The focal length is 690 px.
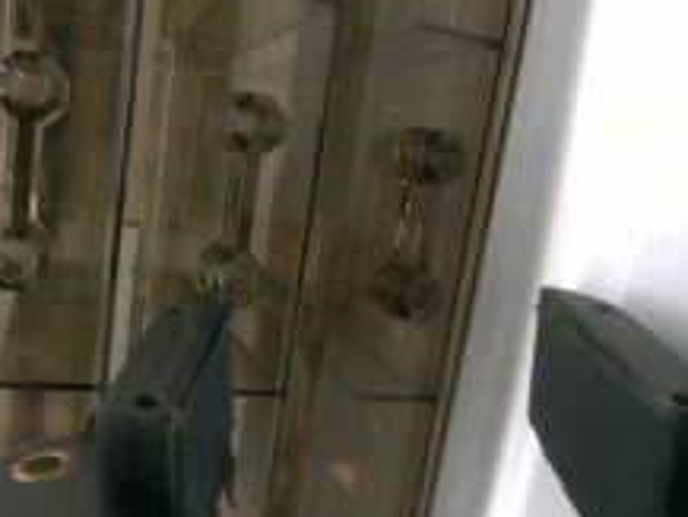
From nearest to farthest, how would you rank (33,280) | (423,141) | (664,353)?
(664,353) → (33,280) → (423,141)

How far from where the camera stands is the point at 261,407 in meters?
0.128

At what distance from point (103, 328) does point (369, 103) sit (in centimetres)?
6.1

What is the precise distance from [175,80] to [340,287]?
0.154 feet

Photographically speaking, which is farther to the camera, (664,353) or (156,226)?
(156,226)

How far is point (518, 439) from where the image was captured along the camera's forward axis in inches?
5.01

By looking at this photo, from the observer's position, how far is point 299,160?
0.122 metres

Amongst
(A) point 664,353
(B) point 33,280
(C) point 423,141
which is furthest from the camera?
(C) point 423,141

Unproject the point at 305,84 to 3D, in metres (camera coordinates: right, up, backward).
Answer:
(-0.007, 0.030, -0.121)

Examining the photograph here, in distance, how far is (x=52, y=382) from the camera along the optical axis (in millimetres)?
112

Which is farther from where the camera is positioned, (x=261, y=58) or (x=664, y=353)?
(x=261, y=58)

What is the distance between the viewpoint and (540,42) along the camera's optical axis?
0.133 meters

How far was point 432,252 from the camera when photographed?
137 millimetres

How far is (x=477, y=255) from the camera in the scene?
14.0 centimetres

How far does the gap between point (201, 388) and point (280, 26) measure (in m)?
0.067

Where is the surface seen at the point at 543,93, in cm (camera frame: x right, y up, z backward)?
(3.7, 3.0, -13.1)

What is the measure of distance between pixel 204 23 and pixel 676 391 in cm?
8.7

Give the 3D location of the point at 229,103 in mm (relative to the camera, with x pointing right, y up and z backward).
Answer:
(-19, 25, -112)

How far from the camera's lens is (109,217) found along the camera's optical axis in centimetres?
11.1

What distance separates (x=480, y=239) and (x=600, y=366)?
65mm

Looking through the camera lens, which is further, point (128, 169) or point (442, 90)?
point (442, 90)

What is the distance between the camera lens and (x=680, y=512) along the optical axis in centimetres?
6.7

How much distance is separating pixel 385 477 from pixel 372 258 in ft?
0.155
